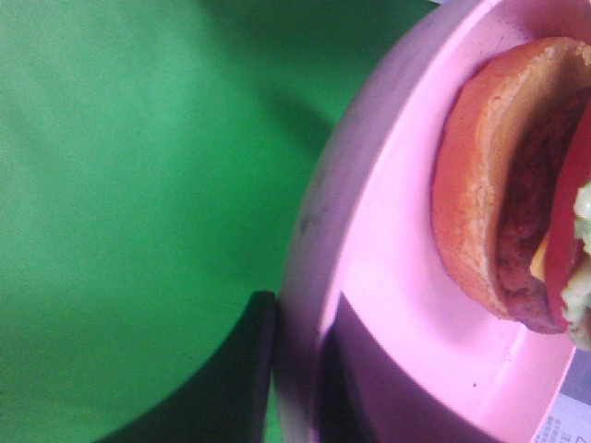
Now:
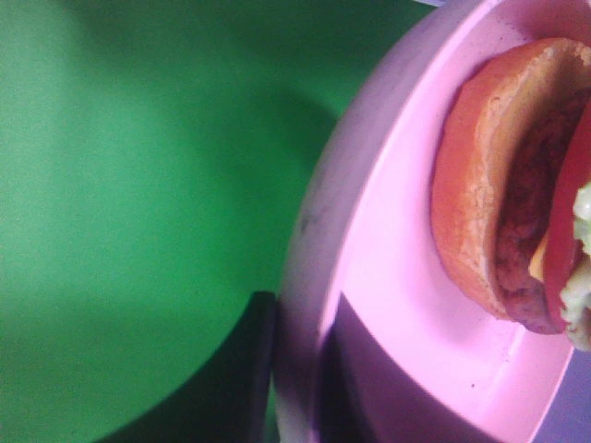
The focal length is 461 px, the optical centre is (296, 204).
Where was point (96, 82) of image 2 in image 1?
[221, 60]
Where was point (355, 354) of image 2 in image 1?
on the gripper
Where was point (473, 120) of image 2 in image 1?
moved
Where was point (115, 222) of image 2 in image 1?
[226, 176]
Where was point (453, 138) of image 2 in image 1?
moved
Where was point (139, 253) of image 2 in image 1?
[241, 203]
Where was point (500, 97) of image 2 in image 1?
moved
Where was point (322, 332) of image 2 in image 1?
moved
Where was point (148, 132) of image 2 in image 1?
[253, 103]
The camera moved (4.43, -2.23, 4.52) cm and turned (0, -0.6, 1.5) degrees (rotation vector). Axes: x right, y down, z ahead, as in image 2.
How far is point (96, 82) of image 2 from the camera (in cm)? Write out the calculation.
Same point in image 1: (221, 60)
Lens distortion: small
Without the rotation = (221, 60) rotated by (0, 0.6, -1.5) degrees = (222, 62)
Shift in x = 222 - 96 = 126 px
Pixels from centre = 222 - 296 = -74 px
Depth = (focal length * move right - pixels from centre * move ahead) / shift = (461 * 4.43 - (-74) * 4.52) / 126 = (2042.23 - (-334.48)) / 126 = 2376.71 / 126 = 18.9 cm
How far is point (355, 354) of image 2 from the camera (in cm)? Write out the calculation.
Same point in image 1: it moves with the camera, so can't triangulate
Depth ~ 8.7 cm
